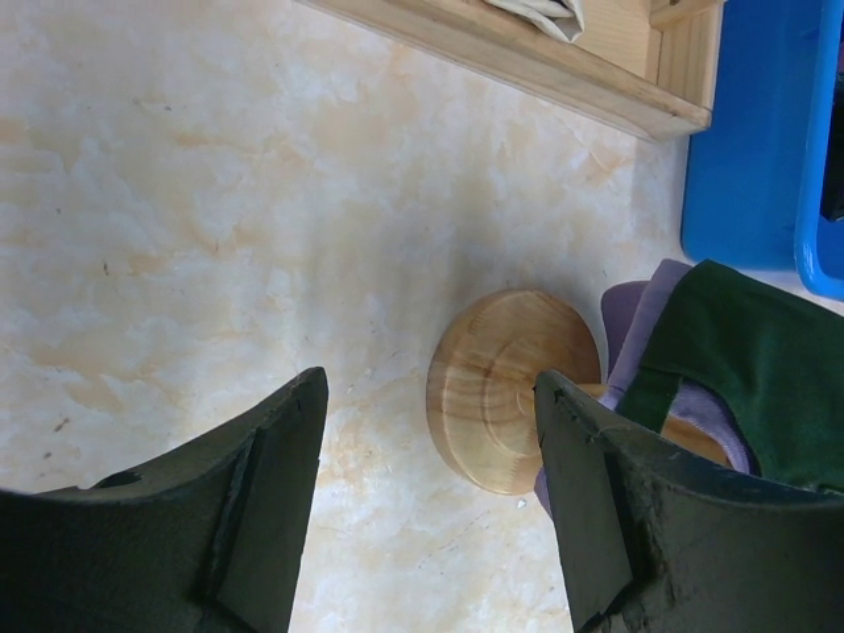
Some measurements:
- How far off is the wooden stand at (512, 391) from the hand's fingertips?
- 0.230 meters.
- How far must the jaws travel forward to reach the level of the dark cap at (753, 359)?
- 0.033 meters.
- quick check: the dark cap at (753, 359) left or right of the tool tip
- Right.
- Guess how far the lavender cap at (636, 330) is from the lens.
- 0.219 meters.
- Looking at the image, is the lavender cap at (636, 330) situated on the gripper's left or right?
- Right.
